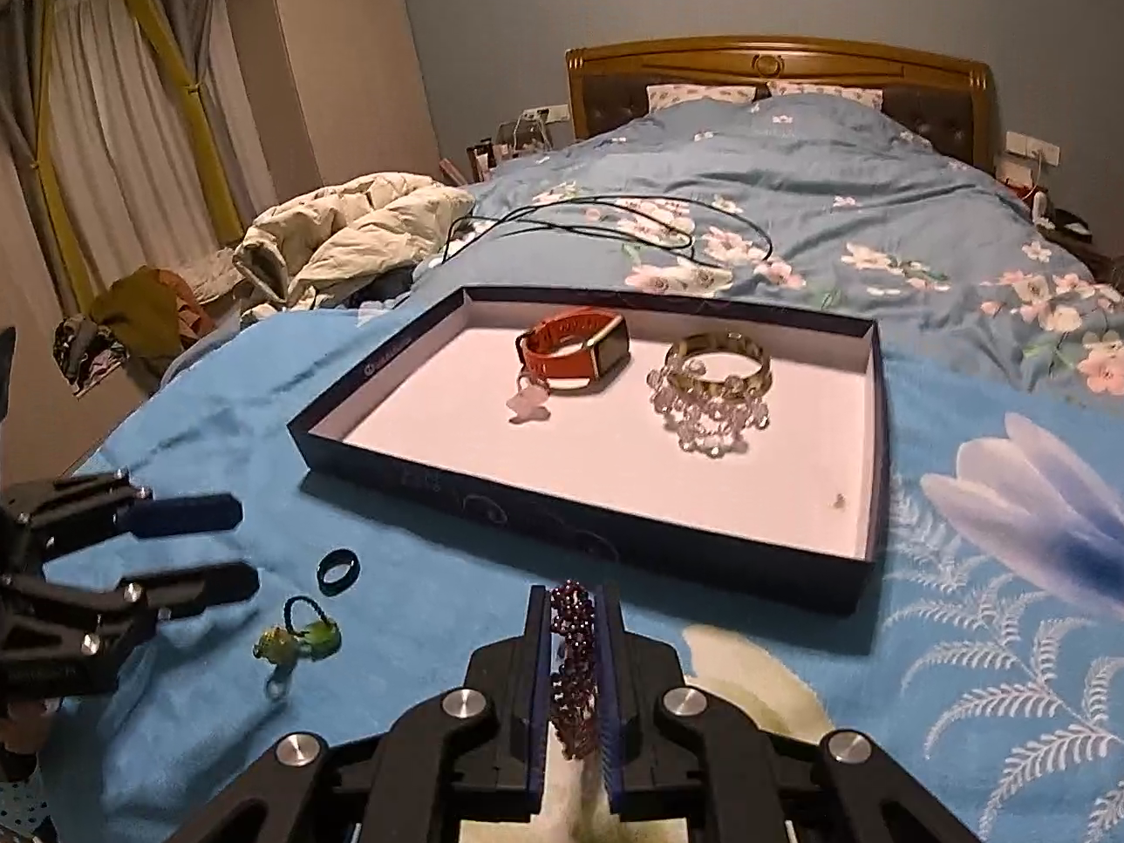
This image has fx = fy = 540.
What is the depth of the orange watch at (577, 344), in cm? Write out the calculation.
Physical size ~ 6.9 cm
Edges: (516, 344), (628, 344)
Apparent size = 628 - 516 = 112 px
Depth = focal length * physical size / apparent size = 540 * 6.9 / 112 = 33.3 cm
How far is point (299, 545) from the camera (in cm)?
24.9
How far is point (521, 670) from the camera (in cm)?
8.8
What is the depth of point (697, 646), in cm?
17.8
